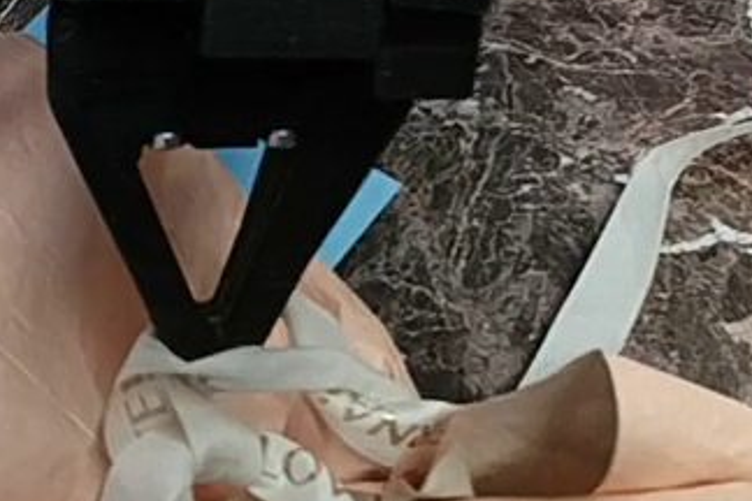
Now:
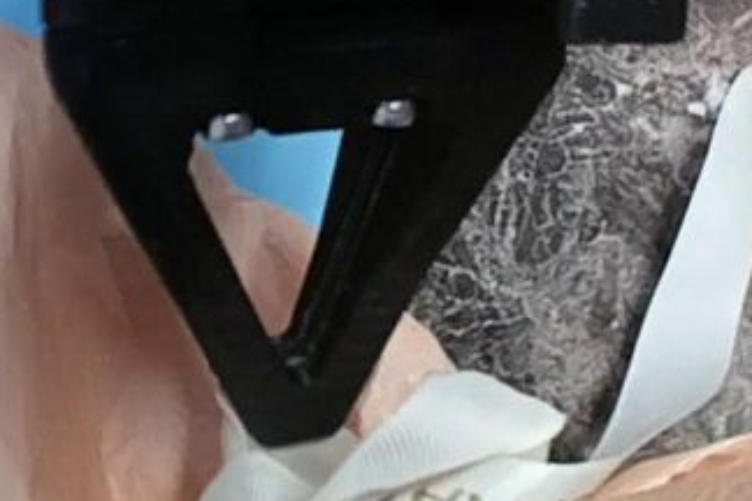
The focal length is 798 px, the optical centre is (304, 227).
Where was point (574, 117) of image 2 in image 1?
[523, 179]
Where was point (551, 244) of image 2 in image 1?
[491, 274]
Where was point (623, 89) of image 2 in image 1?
[565, 160]
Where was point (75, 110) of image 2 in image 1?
moved
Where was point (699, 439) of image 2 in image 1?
hidden
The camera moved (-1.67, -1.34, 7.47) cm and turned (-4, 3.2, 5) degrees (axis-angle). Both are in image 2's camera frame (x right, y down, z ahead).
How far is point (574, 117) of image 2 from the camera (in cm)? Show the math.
Same point in image 1: (523, 179)
Lens distortion: too large to triangulate
Depth by eye ~ 23.7 cm
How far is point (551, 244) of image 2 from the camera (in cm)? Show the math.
Same point in image 1: (491, 274)
Lens distortion: too large to triangulate
Depth by eye ~ 21.9 cm
